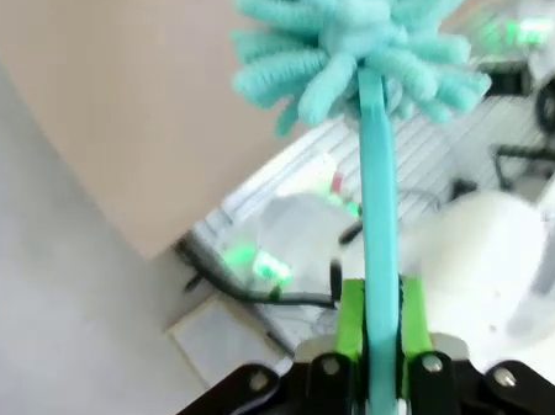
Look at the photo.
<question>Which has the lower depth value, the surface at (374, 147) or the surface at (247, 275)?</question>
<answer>surface at (374, 147)</answer>
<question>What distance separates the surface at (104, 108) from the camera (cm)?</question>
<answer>42.0</answer>
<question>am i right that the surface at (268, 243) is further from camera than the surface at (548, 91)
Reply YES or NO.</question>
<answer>NO</answer>
